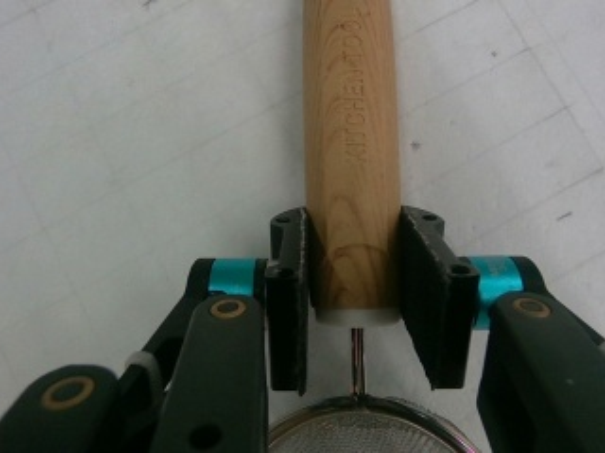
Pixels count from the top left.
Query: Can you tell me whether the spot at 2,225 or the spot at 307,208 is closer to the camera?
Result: Of the spot at 2,225 and the spot at 307,208, nearest the camera position is the spot at 307,208.
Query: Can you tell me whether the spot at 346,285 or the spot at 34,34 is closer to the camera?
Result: Of the spot at 346,285 and the spot at 34,34, nearest the camera position is the spot at 346,285.
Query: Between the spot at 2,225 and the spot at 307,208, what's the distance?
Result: The spot at 2,225 and the spot at 307,208 are 9 cm apart.
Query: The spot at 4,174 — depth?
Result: The range from the camera to the spot at 4,174 is 11 cm.
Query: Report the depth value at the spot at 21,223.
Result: Along the camera's viewing axis, the spot at 21,223 is 11 cm out.
